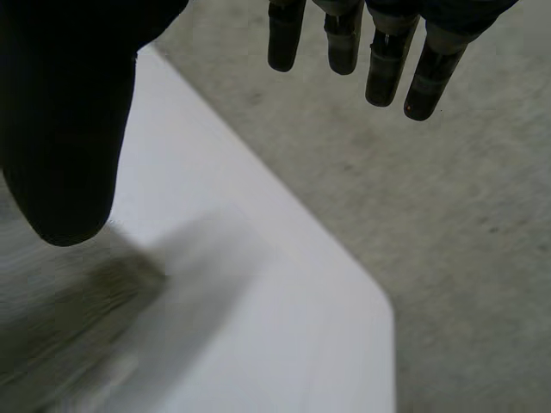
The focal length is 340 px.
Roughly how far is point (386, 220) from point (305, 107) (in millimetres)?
240

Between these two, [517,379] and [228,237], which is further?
[517,379]

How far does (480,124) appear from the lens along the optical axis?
50.1 cm

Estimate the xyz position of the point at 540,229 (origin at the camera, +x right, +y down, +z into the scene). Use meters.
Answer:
(0.413, 0.040, 0.518)

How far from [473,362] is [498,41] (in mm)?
541

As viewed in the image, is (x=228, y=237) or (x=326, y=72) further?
(x=326, y=72)

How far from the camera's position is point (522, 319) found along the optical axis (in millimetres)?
566

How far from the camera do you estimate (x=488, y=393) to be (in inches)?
24.58

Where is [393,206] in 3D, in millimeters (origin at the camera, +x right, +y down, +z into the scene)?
(205, 6, 578)

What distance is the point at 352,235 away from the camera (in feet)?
2.02

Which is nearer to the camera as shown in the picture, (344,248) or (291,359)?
(291,359)

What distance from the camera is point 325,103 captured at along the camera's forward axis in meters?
0.56

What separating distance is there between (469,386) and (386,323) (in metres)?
0.25

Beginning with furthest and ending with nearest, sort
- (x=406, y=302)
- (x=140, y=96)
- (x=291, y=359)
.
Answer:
(x=406, y=302), (x=140, y=96), (x=291, y=359)

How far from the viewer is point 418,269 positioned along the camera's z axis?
0.60 metres

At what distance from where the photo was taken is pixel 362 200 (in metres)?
0.59

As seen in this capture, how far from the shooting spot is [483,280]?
568 mm

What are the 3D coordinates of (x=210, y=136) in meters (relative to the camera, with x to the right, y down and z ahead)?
(-0.101, -0.110, 0.555)

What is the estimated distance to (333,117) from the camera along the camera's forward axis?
0.56 m

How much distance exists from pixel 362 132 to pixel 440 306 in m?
0.34

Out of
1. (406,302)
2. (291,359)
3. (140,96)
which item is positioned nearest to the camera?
(291,359)

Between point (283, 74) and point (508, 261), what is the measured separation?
1.574 feet

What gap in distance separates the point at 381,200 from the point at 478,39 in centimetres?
27.1
